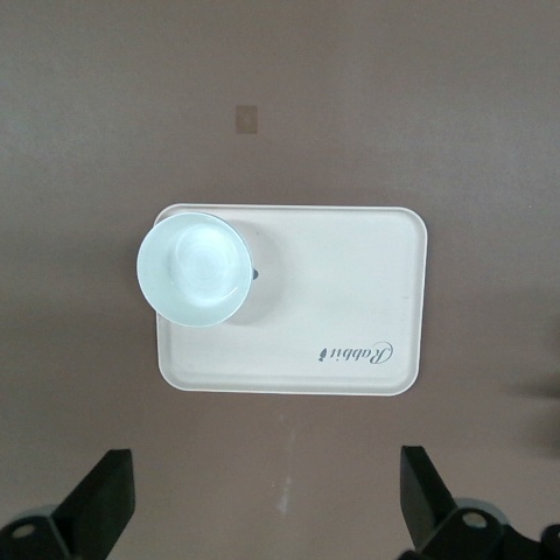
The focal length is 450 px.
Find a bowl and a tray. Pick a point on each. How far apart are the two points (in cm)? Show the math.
Bowl: at (193, 267), depth ≈ 50.3 cm
Tray: at (319, 340), depth ≈ 53.3 cm
Difference in the image plane ≈ 16.5 cm
Depth difference = 53.3 - 50.3 = 3.0 cm
Distance = √(difference in the image plane² + depth difference²) = √(16.5² + 3.0²) = 16.8 cm
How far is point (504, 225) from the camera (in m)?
0.504
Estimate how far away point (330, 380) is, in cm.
54.1
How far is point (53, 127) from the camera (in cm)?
49.8
